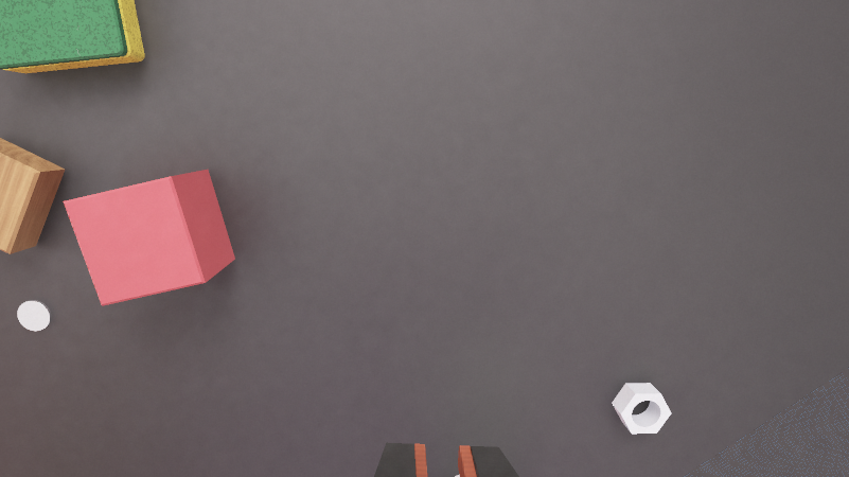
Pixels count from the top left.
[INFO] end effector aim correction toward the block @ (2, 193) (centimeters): 20.6 left and 3.0 up
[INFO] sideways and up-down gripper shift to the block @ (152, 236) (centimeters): 12.1 left and 1.3 up
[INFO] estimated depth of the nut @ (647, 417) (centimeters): 31.8
